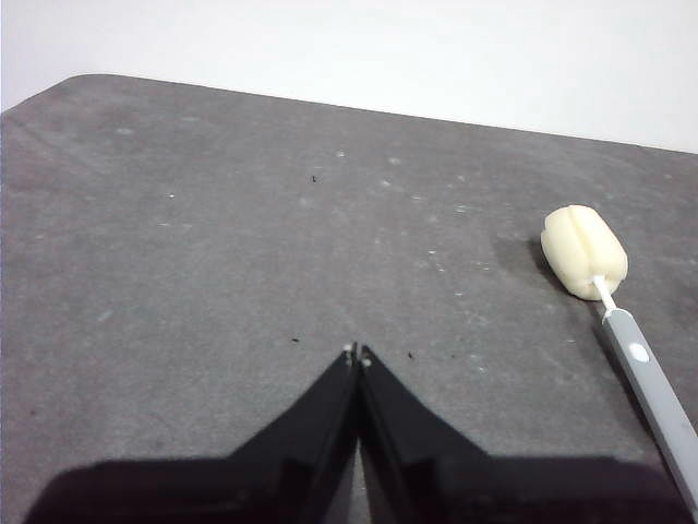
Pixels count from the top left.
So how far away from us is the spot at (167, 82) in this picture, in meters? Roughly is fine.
0.71 m
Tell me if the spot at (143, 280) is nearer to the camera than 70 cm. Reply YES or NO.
YES
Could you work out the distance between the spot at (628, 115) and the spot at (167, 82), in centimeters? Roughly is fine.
68 cm
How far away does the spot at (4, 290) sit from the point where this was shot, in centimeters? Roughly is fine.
31 cm
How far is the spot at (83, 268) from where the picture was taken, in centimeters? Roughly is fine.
34 cm
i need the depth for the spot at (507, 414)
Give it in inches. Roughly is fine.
11 in
